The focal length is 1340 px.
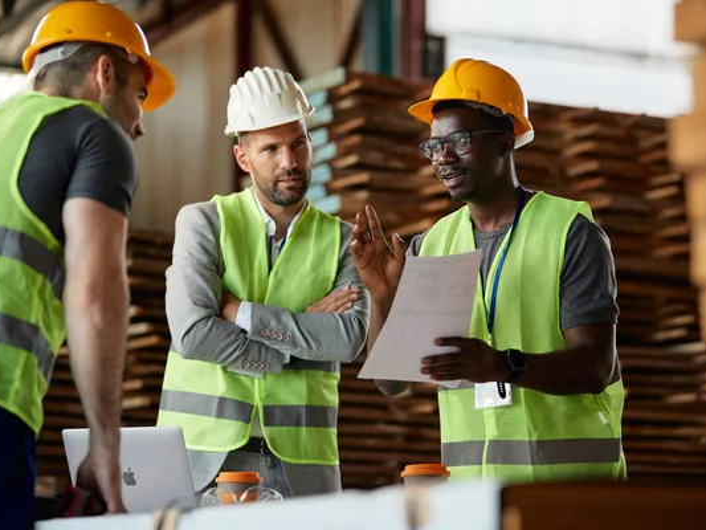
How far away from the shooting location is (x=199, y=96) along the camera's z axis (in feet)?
53.6

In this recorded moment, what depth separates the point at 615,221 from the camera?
8432 millimetres

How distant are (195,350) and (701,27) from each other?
8.70 ft

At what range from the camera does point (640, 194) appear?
340 inches

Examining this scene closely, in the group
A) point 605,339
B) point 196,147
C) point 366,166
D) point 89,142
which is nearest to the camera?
point 89,142

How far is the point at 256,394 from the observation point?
14.6ft

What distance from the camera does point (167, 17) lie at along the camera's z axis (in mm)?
17585

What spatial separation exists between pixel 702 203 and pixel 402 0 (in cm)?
859

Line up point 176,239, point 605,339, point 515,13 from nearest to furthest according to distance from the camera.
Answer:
point 605,339, point 176,239, point 515,13

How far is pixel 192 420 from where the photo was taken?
4.43 meters

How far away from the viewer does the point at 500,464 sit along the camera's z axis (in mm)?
4044

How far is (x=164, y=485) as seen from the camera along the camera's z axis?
3507 mm

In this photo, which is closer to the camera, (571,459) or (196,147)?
(571,459)

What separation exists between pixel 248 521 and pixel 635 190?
21.6 feet

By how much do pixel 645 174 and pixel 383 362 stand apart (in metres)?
5.21

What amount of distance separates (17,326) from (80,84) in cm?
68

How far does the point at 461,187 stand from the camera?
4301 mm

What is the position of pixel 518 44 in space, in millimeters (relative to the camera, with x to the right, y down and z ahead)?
(1248, -1662, 10138)

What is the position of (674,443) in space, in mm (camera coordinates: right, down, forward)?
(2079, 1151, 8702)

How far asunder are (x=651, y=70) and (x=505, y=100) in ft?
22.0

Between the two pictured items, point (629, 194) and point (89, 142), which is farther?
point (629, 194)

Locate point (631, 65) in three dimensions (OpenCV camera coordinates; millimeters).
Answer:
(2206, -1581, 10680)

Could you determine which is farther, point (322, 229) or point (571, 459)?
point (322, 229)
